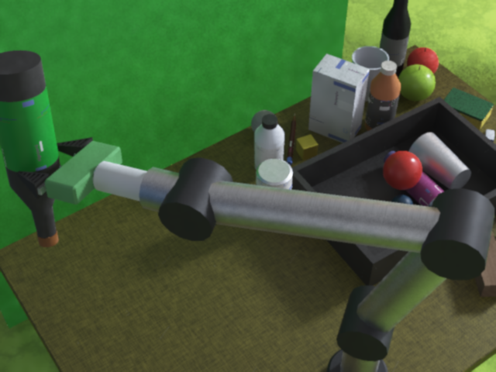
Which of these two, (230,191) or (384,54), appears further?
(384,54)

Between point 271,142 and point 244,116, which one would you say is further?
point 244,116

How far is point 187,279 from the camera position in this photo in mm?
1403

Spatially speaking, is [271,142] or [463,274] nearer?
[463,274]

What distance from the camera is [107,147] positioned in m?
1.104

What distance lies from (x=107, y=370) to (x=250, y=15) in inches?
36.34

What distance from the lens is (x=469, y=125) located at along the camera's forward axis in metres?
1.553

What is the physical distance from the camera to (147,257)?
1435 mm

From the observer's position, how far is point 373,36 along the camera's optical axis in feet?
9.334

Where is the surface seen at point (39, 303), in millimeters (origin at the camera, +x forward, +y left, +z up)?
(1371, 368, -208)

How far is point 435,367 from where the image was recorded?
1.285 metres

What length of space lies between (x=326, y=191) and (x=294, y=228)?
1.923 feet

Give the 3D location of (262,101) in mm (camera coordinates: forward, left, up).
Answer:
(2062, -38, 226)

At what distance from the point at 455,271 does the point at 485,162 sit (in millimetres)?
691

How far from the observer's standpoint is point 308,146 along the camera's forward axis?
1.574 meters

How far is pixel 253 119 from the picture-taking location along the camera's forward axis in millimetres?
1613

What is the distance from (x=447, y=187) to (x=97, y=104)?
0.776 m

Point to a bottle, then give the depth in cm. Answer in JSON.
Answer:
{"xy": [268, 140], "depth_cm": 149.6}
